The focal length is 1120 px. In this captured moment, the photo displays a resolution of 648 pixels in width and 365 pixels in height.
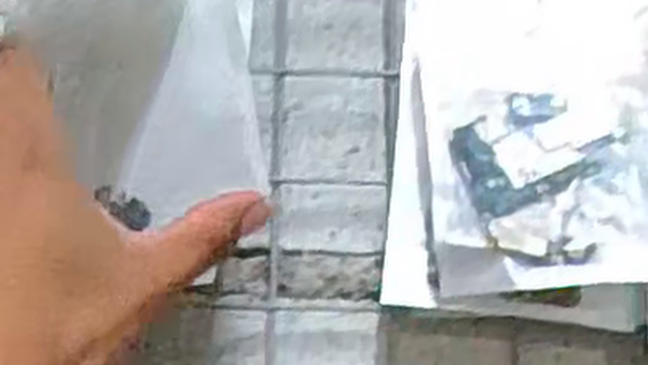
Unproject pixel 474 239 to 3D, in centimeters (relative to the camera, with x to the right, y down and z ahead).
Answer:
(6.0, 2.3, 44.5)

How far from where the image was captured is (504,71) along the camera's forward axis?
1.542 ft

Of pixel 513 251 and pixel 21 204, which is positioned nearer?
pixel 21 204

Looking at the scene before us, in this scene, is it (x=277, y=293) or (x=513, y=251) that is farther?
(x=277, y=293)

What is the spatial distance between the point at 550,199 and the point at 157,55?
17.9 centimetres

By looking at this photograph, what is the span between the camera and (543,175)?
17.53 inches

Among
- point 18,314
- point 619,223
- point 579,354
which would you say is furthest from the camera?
point 579,354

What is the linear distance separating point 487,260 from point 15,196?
187mm

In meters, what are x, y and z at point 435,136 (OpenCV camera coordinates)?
(0.046, -0.019, 0.463)

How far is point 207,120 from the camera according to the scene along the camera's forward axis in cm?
45.6

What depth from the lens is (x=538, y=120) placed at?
45.6 centimetres

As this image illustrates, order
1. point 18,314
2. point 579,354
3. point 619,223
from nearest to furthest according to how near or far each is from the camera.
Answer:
point 18,314
point 619,223
point 579,354

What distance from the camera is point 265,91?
0.536 meters

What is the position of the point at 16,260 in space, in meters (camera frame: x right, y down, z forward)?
(-0.093, 0.024, 0.337)

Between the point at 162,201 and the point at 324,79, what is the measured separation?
123 mm

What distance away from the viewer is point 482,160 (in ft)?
1.486

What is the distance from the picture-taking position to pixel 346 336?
0.497 meters

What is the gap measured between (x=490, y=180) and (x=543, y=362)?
0.090m

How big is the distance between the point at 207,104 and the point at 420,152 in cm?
9.1

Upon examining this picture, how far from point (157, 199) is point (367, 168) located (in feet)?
0.376

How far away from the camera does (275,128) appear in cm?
53.3

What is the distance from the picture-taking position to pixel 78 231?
1.161 ft

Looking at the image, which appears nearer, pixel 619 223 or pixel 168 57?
pixel 619 223
